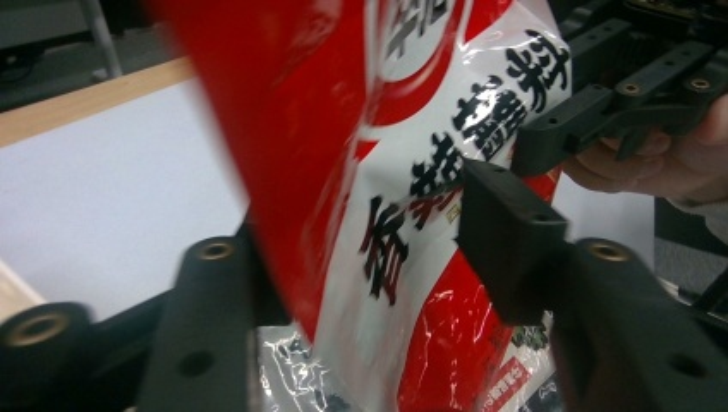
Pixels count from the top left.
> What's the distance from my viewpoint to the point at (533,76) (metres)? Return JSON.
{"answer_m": 0.132}
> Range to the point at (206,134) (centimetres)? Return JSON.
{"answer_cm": 36.4}
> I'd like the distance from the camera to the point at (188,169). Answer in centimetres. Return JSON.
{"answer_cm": 32.2}
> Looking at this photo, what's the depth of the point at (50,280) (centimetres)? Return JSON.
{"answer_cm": 22.7}
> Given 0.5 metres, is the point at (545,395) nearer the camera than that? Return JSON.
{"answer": true}
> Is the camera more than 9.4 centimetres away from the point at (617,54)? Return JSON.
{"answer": true}
